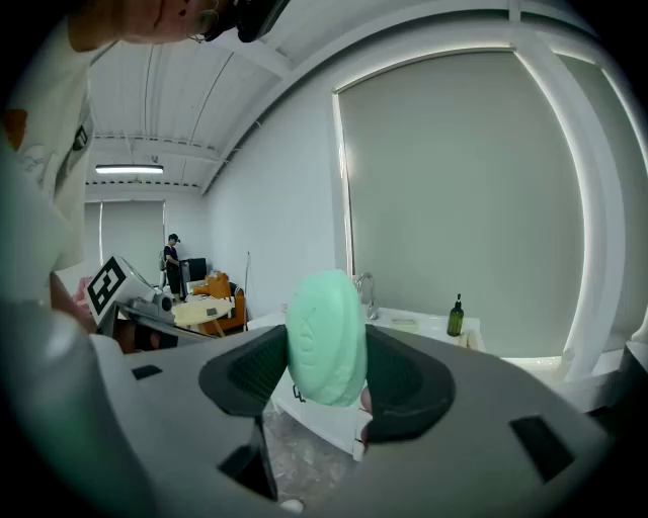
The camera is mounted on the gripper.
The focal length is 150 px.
lens-to-soap near (326,339) distance (cm) = 8
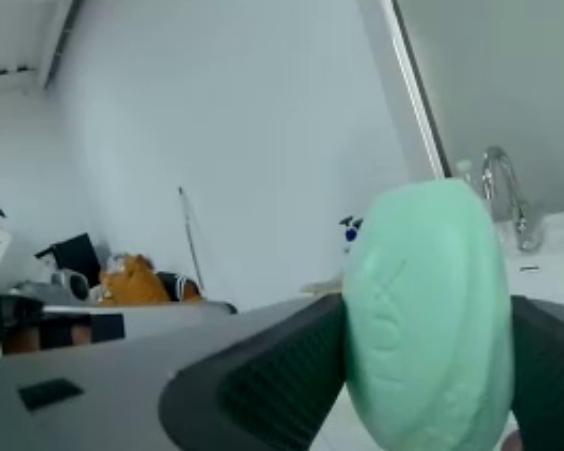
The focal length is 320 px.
lens-to-point at (556,161) distance (cm) = 64
